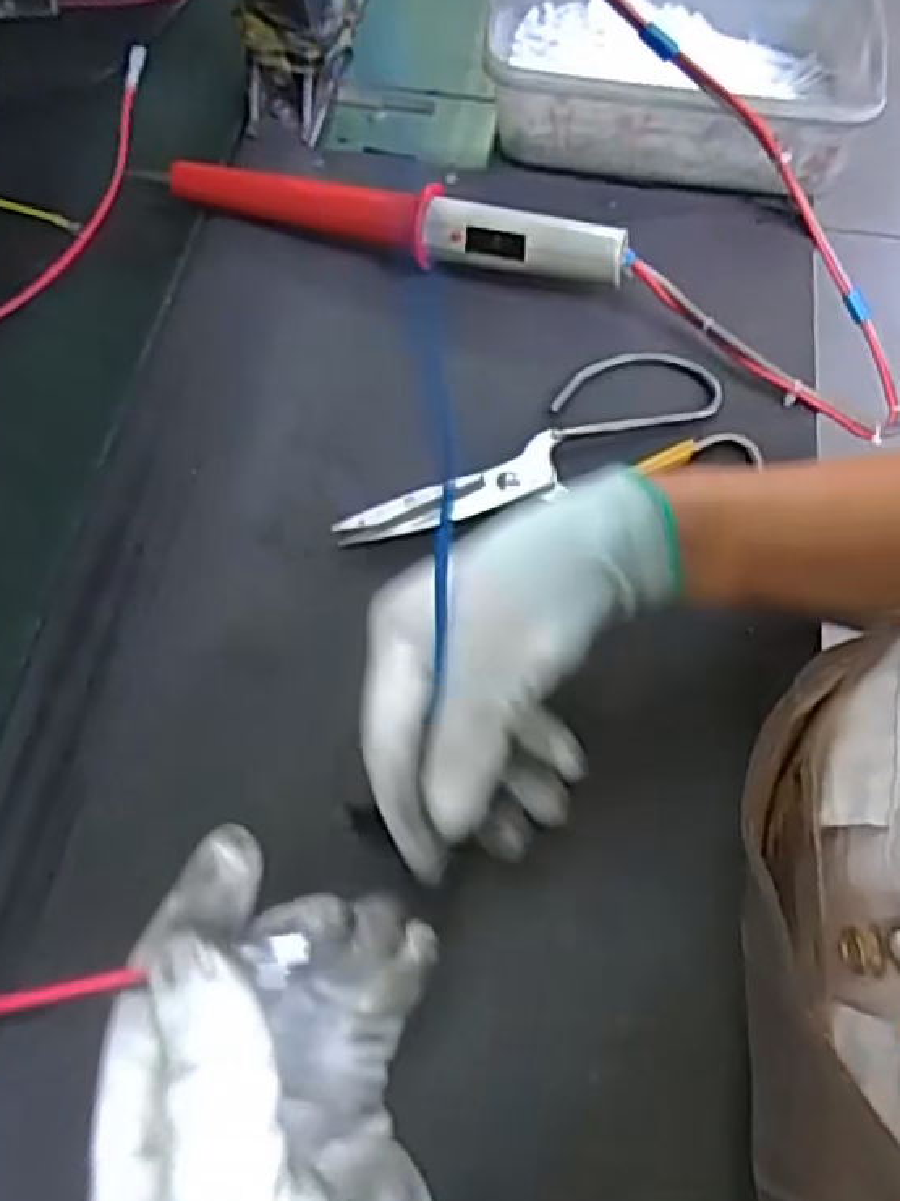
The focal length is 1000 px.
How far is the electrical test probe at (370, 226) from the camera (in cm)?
53.4
